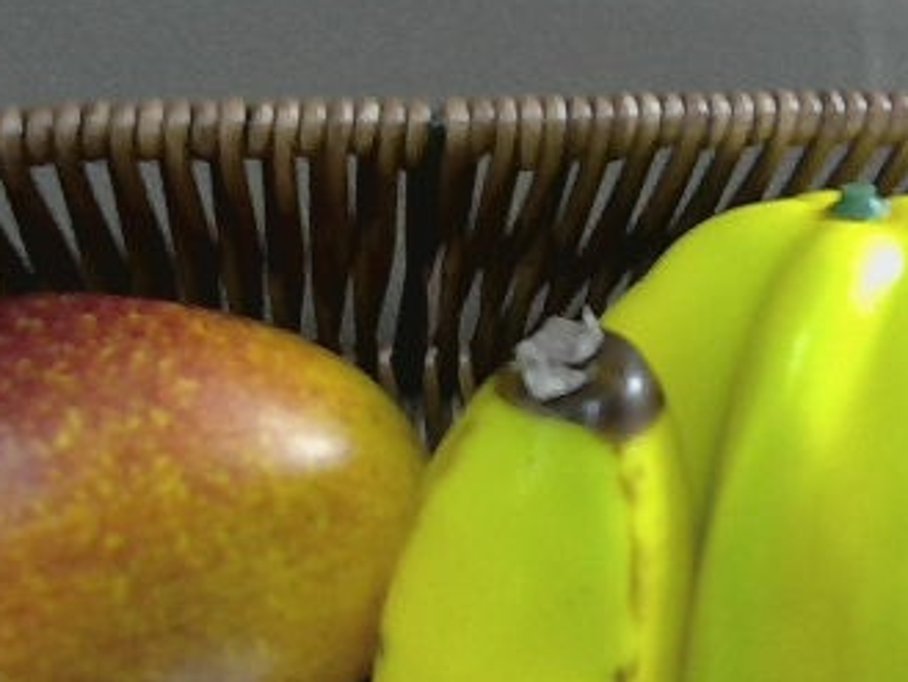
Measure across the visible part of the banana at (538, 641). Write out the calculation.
True size: about 3.3 cm
Edge pixels: (380, 631), (681, 651)
Apparent size = sqrt((681 - 380)^2 + (651 - 631)^2) = 302 px
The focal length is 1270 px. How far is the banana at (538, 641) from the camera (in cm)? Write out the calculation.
Depth = focal length * true size / apparent size = 1270 * 3.3 / 302 = 13.9 cm
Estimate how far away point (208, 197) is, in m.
0.165
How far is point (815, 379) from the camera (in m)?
0.136
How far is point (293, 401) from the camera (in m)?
0.148
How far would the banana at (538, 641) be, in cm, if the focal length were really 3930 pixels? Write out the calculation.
Depth = focal length * true size / apparent size = 3930 * 3.3 / 302 = 42.9 cm
